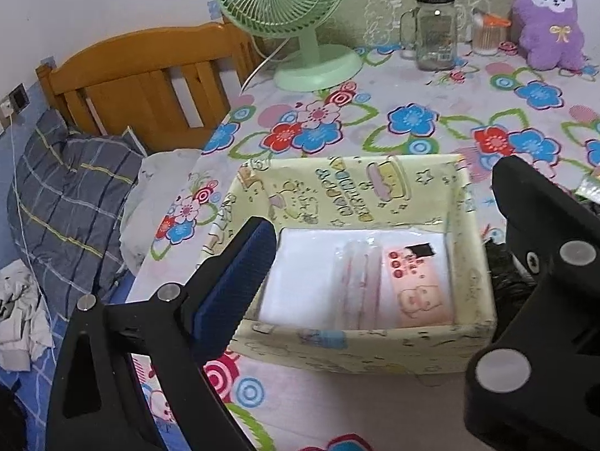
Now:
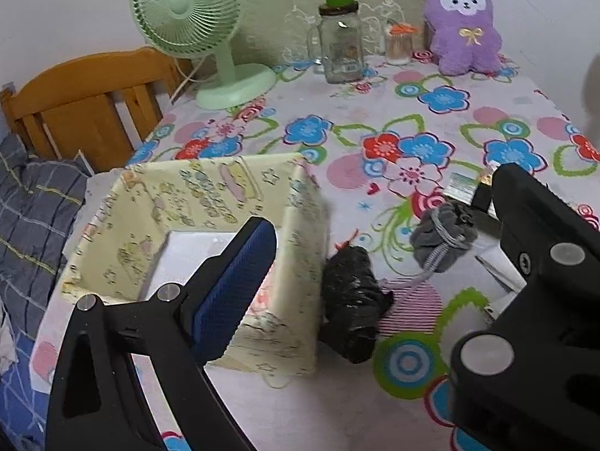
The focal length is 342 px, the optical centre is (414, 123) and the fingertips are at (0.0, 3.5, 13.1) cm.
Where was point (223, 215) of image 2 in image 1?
[358, 214]
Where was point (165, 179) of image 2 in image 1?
[293, 177]
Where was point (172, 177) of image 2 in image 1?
[304, 176]
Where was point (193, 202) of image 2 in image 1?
[324, 201]
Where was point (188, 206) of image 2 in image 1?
[317, 205]
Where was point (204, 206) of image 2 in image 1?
[338, 205]
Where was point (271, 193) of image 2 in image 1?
[421, 193]
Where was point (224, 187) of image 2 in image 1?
[368, 186]
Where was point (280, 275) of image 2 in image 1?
[484, 280]
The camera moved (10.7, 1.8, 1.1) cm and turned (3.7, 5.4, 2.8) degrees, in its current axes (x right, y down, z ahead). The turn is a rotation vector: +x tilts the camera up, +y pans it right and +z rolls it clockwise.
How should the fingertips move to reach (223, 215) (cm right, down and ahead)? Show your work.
Match in image 1: (358, 214)
Lens distortion: too large to triangulate
Depth ≈ 28.1 cm
Right of the camera ≈ -18.2 cm
Down from the camera ≈ 8.8 cm
Offset = (right, down, depth) − fingertips = (-18.2, 8.8, 28.1) − (0.0, 3.5, 13.1) = (-18.2, 5.3, 15.0) cm
Is that point where the fingertips would close? no
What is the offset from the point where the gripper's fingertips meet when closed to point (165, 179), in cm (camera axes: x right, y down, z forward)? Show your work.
Match in image 1: (293, 177)
Lens distortion: too large to triangulate
Depth ≈ 25.7 cm
Right of the camera ≈ -23.6 cm
Down from the camera ≈ 5.3 cm
Offset = (right, down, depth) − fingertips = (-23.6, 5.3, 25.7) − (0.0, 3.5, 13.1) = (-23.6, 1.8, 12.6) cm
Is that point where the fingertips would close? no
